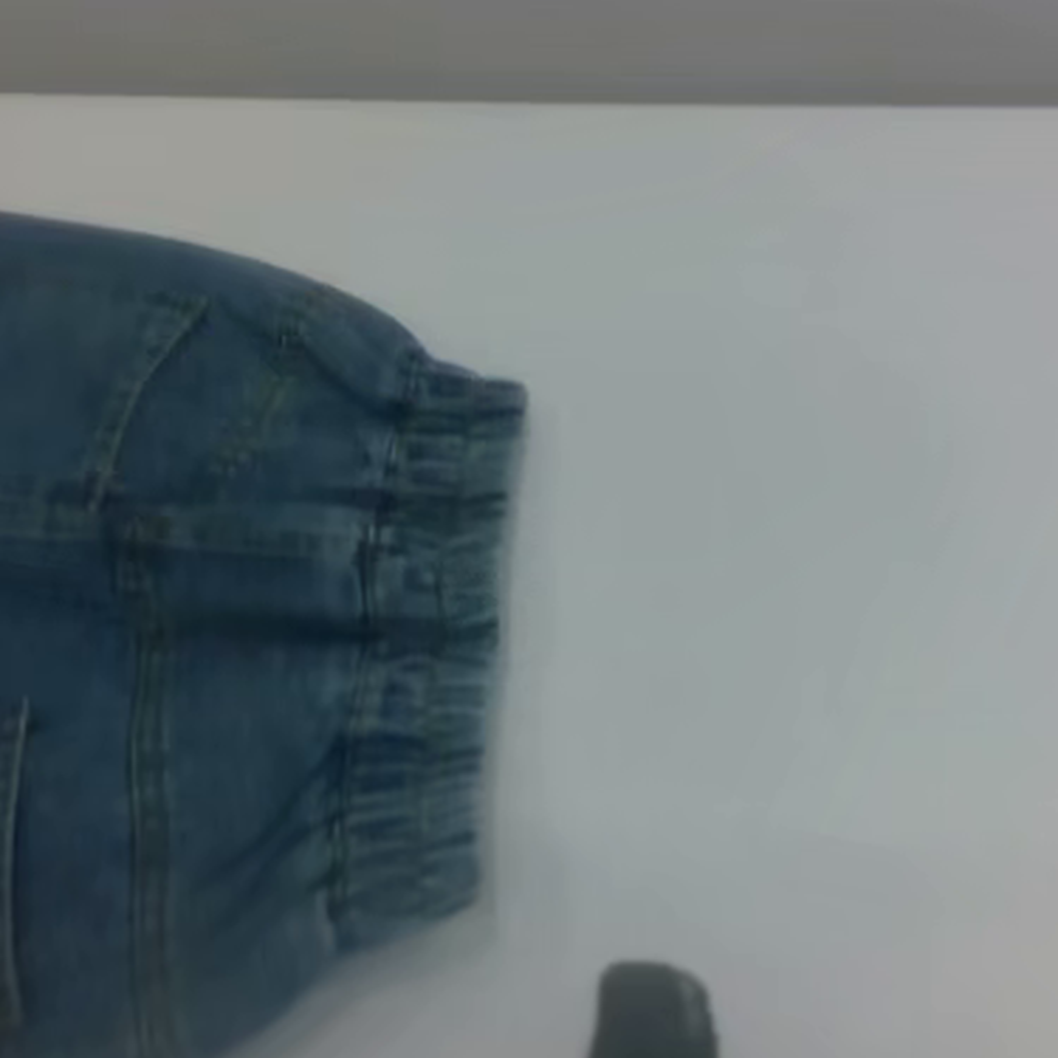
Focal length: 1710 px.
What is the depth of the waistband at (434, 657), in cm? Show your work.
Real size ≈ 4.0 cm
Opposite edges: (367, 651), (493, 663)
Size in the image = sqrt((493 - 367)^2 + (663 - 651)^2) = 127 px
Depth = focal length * real size / size in the image = 1710 * 4.0 / 127 = 53.9 cm
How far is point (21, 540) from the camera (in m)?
0.547
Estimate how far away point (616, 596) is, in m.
0.555
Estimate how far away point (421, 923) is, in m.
0.489
